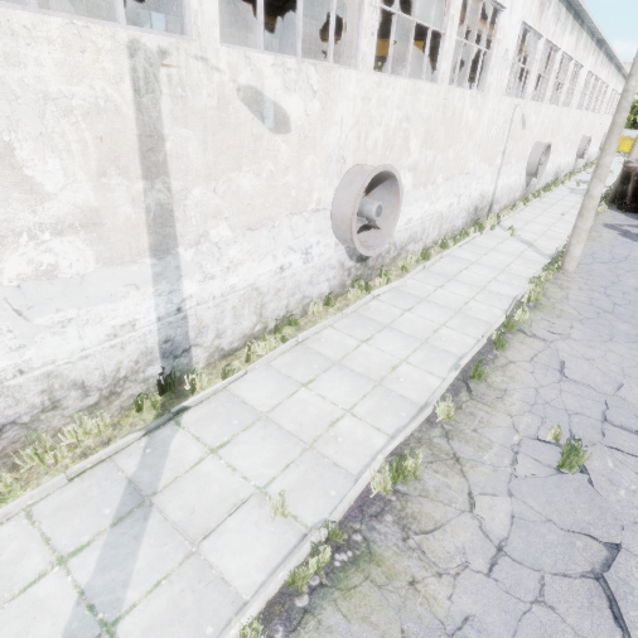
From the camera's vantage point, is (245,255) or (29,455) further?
(245,255)

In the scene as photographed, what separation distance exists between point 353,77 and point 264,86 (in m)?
2.54

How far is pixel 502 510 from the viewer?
549cm

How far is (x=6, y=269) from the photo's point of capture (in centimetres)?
487

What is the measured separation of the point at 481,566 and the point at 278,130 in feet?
23.6

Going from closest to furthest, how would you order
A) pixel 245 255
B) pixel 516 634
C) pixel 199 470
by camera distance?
pixel 516 634, pixel 199 470, pixel 245 255

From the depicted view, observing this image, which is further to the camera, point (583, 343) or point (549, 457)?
point (583, 343)

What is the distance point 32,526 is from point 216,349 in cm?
358

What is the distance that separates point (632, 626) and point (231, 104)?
8316 millimetres

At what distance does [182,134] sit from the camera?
577 centimetres

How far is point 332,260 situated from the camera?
389 inches

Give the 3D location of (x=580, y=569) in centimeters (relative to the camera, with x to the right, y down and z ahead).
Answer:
(313, 297, 484)

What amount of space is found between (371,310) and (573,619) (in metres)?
6.91

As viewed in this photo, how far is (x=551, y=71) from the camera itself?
1966 centimetres

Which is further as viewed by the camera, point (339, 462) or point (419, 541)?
point (339, 462)

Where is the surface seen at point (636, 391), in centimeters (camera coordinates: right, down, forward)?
(636, 144, 775)

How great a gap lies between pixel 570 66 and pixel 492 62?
45.8 ft

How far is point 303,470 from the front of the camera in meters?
6.03

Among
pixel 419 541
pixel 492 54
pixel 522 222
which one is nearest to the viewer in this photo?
pixel 419 541

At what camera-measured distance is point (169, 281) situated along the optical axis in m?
6.58

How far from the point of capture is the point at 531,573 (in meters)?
4.88

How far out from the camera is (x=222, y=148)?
6.35m

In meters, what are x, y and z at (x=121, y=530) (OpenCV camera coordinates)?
(-2.33, 2.49, 5.24)
